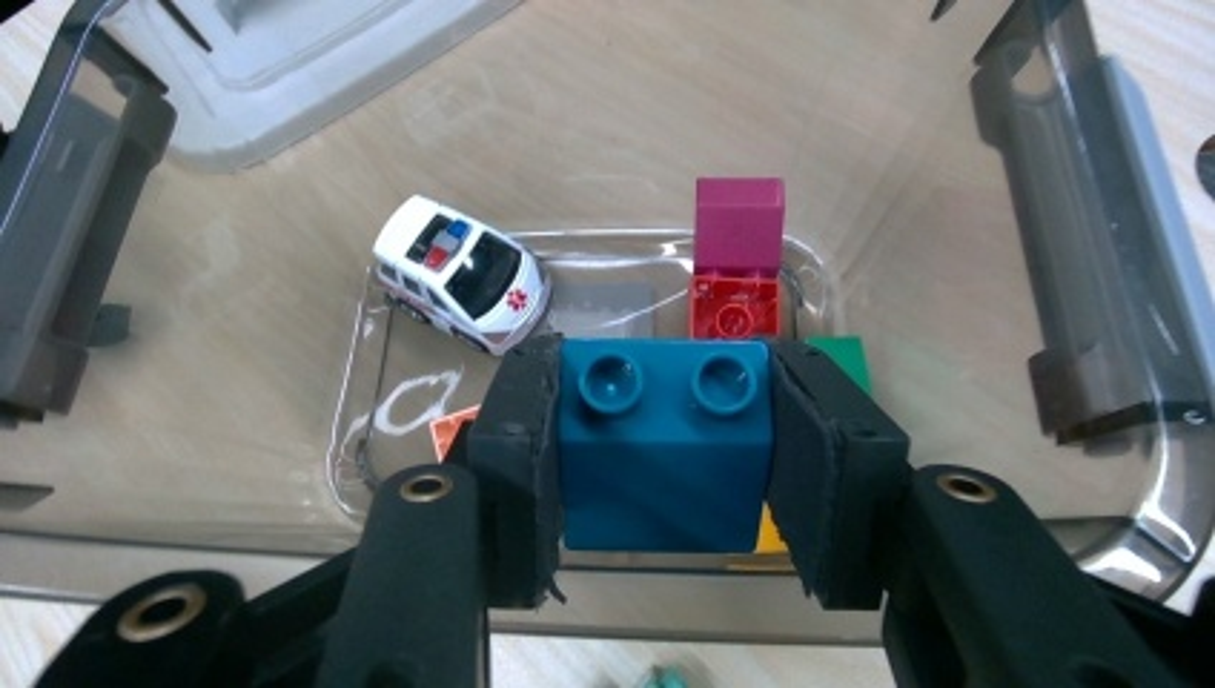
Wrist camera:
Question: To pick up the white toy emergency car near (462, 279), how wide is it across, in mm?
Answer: ~44 mm.

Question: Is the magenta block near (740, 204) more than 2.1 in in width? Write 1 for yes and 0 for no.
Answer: 0

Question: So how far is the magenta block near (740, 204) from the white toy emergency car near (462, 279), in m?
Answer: ~0.103 m.

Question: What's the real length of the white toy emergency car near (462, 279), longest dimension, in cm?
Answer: ~6.6 cm.

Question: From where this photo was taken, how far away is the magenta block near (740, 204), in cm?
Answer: ~22.3 cm.

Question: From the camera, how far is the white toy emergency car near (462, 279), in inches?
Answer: ~8.8 in.

